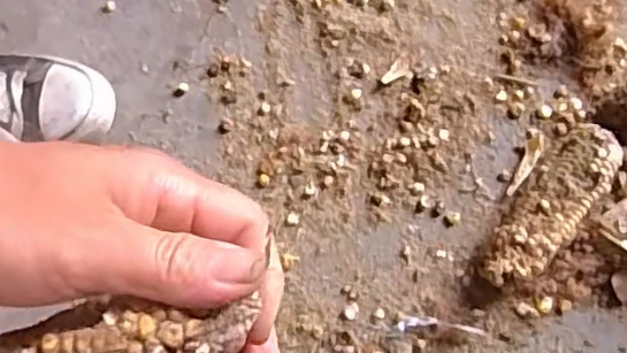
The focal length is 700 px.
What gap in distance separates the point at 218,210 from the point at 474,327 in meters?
0.318

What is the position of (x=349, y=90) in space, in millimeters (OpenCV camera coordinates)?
(29, -69, 559)

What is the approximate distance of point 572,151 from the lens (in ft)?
1.634

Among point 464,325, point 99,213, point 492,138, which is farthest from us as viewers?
point 492,138

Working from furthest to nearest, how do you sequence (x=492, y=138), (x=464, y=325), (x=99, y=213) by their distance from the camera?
(x=492, y=138) > (x=464, y=325) > (x=99, y=213)

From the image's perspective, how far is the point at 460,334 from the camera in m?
0.496

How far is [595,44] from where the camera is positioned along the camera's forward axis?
0.542 m

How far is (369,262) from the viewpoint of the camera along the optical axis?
520mm

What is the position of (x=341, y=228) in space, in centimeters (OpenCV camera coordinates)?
(2.1, 3.9, 53.0)

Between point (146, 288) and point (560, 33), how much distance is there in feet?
1.483

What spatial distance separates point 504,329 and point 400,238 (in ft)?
0.317

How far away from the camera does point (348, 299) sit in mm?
511

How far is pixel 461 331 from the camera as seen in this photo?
495 mm

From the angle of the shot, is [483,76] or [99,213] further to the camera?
[483,76]

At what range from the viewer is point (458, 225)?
0.521 meters

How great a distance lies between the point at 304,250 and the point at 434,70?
0.581 ft

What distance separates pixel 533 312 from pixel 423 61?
0.690 ft

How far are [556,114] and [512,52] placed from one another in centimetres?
6.2

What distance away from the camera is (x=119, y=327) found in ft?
0.680

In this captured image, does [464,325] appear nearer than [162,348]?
No

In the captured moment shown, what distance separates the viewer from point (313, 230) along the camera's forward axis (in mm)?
531

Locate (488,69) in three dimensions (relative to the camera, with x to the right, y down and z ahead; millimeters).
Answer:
(142, -86, 558)

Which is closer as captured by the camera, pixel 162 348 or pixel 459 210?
pixel 162 348
